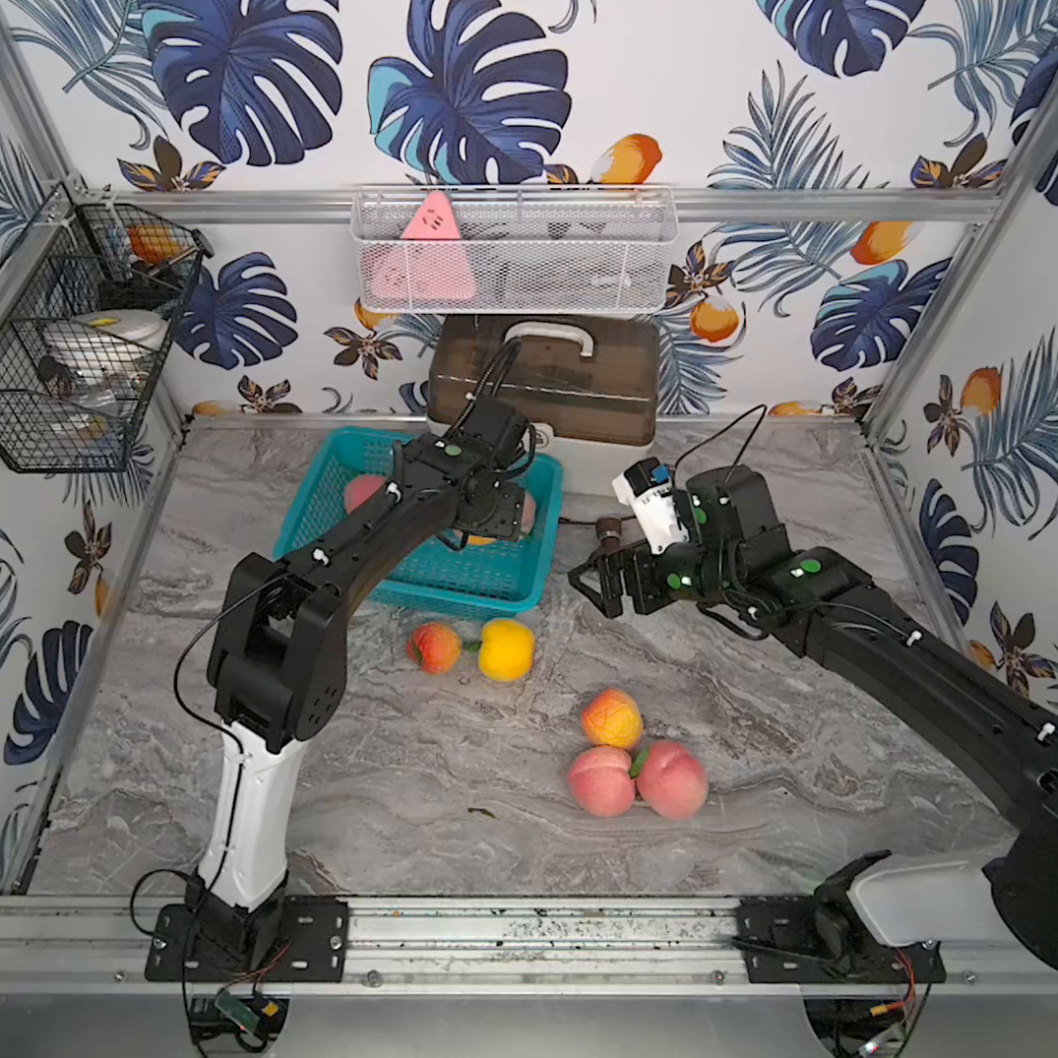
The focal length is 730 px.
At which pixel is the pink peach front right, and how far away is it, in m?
(671, 781), 0.800 m
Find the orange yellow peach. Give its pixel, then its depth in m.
(612, 717), 0.855 m
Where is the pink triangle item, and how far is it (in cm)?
(429, 263), 90.5 cm
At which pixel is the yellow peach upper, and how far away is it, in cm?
(507, 650), 91.4 cm
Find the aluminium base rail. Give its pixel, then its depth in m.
(47, 943), 0.771 m
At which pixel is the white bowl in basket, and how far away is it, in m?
(111, 350), 0.816 m
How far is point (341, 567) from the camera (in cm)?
56.8
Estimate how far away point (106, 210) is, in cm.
92.9
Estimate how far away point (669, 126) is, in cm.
89.8
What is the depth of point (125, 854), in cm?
81.8
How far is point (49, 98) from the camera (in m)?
0.863
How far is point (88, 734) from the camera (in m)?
0.914
